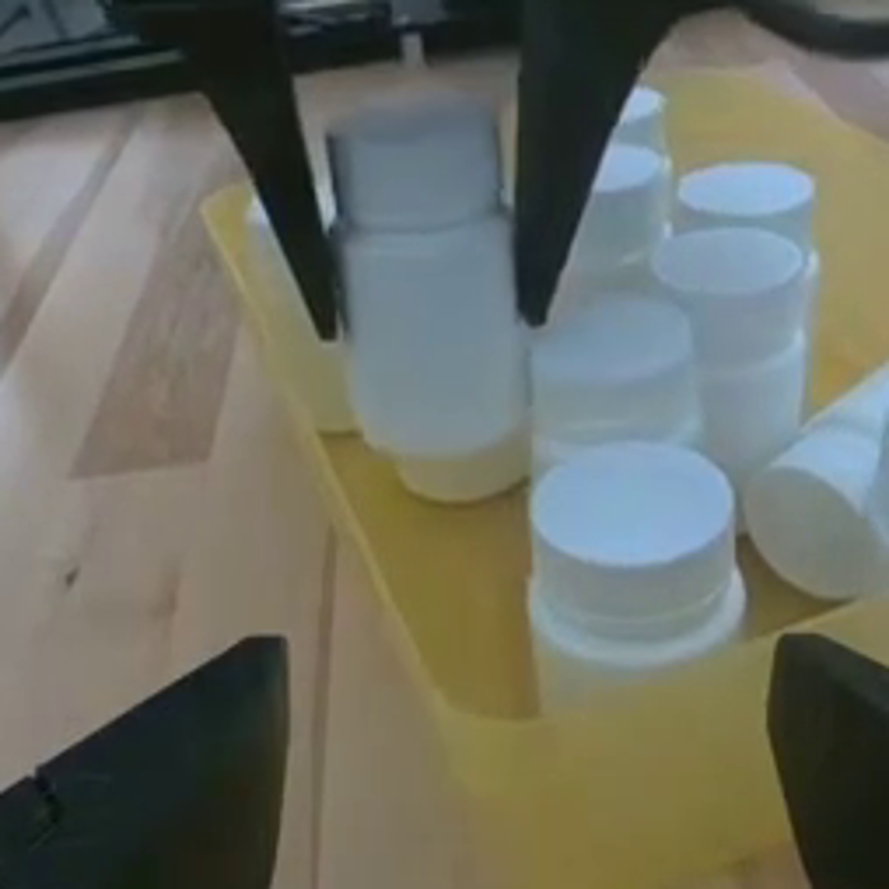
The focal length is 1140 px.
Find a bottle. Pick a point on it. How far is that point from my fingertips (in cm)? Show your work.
Where the fingertips would meet: at (537, 675), depth ≈ 10.9 cm
Bottle: at (425, 232), depth ≈ 23.0 cm
Ahead = object depth − fingertip depth = 23.0 − 10.9 = 12.1 cm
Right of the fingertips ≈ -1.1 cm
Down from the fingertips ≈ -6.9 cm
Straight-line distance = √(ahead² + right² + down²) = √(12.1² + (-1.1)² + (-6.9)²) = 14.0 cm
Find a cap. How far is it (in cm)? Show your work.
Position in the image: (407, 148)
Edges: (335, 176), (498, 156)
Apparent size = √((498 − 335)² + (176 − 156)²) = 164 px
Actual size ≈ 3.3 cm
Depth = focal length × actual size / apparent size = 1140 × 3.3 / 164 = 22.9 cm
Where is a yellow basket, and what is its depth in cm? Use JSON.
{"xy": [617, 789], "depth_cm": 19.0}
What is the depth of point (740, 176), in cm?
30.0
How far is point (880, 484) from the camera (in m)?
0.224
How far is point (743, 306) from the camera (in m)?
0.253
